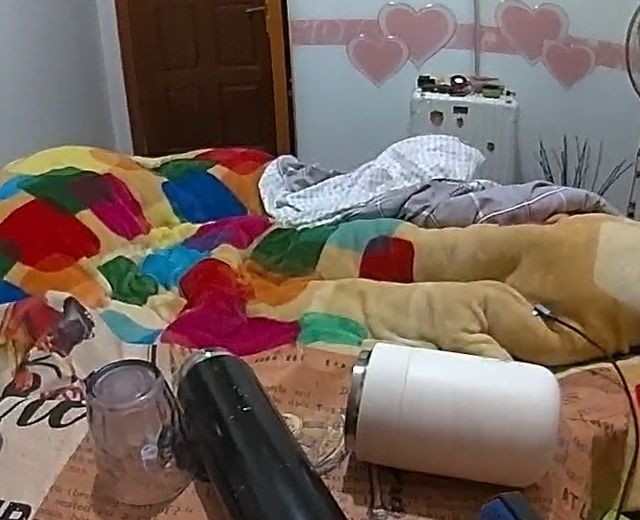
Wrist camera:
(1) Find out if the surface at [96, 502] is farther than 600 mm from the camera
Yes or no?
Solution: no
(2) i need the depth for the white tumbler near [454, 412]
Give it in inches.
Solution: approximately 13.7 in
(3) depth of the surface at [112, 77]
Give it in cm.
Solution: approximately 287.4 cm
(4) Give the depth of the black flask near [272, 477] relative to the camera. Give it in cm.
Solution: approximately 31.3 cm
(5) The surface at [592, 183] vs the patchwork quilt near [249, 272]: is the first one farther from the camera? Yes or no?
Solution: yes
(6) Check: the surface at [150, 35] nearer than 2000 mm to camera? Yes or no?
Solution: no
